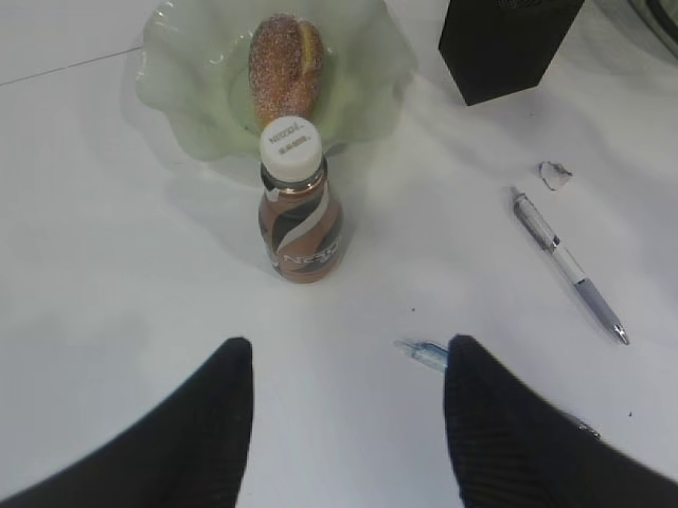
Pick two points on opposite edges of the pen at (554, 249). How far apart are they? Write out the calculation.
True size ≈ 14.0 cm
Endpoints: (513, 195), (627, 344)
Apparent size = √((627 - 513)² + (344 - 195)²) = 188 px
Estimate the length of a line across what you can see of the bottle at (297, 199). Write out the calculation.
True size ≈ 4.7 cm
Endpoints: (262, 199), (336, 199)
Apparent size = 336 - 262 = 74 px
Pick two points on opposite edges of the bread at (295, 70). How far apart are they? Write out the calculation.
True size ≈ 5.7 cm
Endpoints: (249, 70), (321, 70)
Apparent size = 321 - 249 = 72 px
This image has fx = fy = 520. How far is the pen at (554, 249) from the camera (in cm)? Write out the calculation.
Distance = focal length × true size / apparent size = 520 × 14.0 / 188 = 38.7 cm
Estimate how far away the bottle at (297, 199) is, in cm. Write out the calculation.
Distance = focal length × true size / apparent size = 520 × 4.7 / 74 = 33.0 cm
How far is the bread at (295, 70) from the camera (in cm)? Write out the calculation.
Distance = focal length × true size / apparent size = 520 × 5.7 / 72 = 41.2 cm
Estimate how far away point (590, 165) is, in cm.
44.9
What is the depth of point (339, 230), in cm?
34.9
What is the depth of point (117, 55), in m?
0.483
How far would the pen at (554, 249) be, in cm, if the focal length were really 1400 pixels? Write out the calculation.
Distance = focal length × true size / apparent size = 1400 × 14.0 / 188 = 104.3 cm
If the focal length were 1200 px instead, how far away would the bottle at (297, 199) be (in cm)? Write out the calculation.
Distance = focal length × true size / apparent size = 1200 × 4.7 / 74 = 76.2 cm
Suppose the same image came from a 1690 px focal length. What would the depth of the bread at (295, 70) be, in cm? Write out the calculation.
Distance = focal length × true size / apparent size = 1690 × 5.7 / 72 = 133.8 cm
